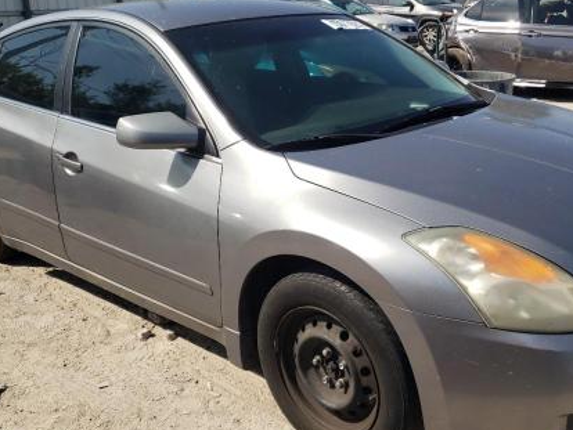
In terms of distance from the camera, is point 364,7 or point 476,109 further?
point 364,7

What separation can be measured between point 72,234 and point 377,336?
6.45 feet

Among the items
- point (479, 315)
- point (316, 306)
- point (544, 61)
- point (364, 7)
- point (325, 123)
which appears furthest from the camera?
point (364, 7)

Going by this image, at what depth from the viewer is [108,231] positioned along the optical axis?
3.48m

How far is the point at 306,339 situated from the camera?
8.80 ft

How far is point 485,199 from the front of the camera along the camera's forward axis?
242 centimetres

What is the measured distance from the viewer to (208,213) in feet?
9.58

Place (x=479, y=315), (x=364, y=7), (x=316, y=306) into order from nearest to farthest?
(x=479, y=315) → (x=316, y=306) → (x=364, y=7)

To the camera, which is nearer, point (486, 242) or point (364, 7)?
point (486, 242)

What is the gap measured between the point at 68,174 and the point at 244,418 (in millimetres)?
1459

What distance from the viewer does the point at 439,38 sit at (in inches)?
443

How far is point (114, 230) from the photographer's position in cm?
343

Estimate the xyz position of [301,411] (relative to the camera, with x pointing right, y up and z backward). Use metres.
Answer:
(0.06, -0.74, -2.81)

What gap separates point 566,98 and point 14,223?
8.69 m

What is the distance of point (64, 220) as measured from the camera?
3.78m

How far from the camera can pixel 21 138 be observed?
13.1 feet

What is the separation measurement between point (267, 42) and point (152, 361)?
63.3 inches

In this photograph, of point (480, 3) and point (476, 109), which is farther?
point (480, 3)

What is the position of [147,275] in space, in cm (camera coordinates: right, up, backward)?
(-61, -27, -334)

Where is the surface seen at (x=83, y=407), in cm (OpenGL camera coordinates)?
(-87, -82, -326)

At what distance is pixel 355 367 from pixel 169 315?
3.73 ft

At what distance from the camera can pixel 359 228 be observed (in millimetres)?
2403

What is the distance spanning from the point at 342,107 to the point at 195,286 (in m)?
0.99
